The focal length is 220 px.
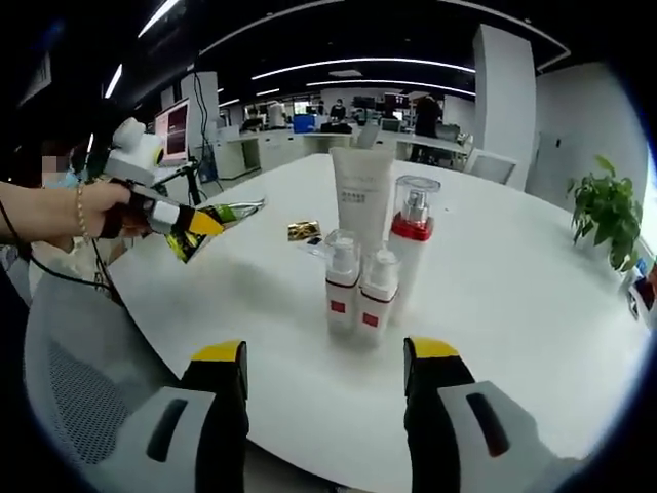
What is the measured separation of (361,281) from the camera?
7.32 inches

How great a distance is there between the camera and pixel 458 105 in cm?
395.9

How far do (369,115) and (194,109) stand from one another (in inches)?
158.54

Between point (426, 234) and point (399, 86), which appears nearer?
point (426, 234)

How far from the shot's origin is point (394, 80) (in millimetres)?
4235

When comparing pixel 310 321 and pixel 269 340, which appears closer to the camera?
pixel 269 340

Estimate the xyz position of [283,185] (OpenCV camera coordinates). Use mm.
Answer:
(-143, -211, 712)

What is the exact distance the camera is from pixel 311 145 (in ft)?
8.745

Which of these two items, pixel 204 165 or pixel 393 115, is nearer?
pixel 204 165

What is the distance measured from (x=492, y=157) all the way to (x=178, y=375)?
1433 millimetres

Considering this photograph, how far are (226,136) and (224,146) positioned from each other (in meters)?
0.217

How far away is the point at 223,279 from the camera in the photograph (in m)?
0.325

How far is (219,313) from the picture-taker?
0.266m

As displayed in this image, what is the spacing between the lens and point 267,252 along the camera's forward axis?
1.268 ft

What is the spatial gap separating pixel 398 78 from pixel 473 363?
20.498 ft

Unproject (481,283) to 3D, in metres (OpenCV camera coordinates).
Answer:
(0.257, 0.061, 0.288)

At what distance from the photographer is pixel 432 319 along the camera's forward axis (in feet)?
0.809
